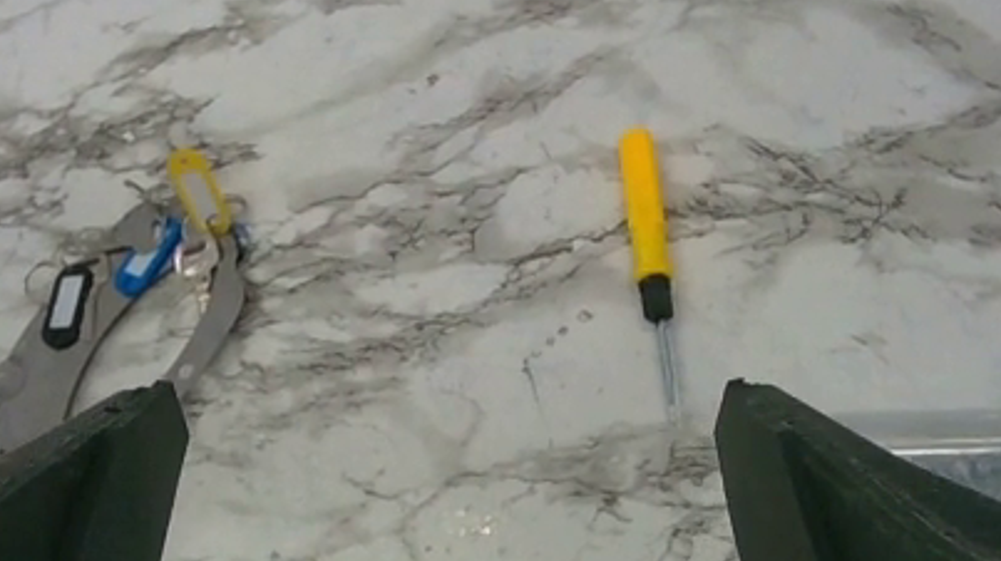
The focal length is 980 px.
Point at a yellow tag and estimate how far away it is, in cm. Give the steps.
Location: (190, 172)
Edge pixels: (179, 149), (217, 235)
Apparent size = √((217 − 179)² + (235 − 149)²) = 94 px
Physical size ≈ 4.8 cm
Distance from the camera = focal length × physical size / apparent size = 980 × 4.8 / 94 = 50.0 cm
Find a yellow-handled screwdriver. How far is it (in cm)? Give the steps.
Location: (637, 155)
Edge pixels: (635, 130), (670, 416)
Apparent size = √((670 − 635)² + (416 − 130)²) = 288 px
Physical size ≈ 13.7 cm
Distance from the camera = focal length × physical size / apparent size = 980 × 13.7 / 288 = 46.6 cm
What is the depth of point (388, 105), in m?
0.530
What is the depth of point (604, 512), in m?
0.408
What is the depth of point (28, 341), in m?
0.519
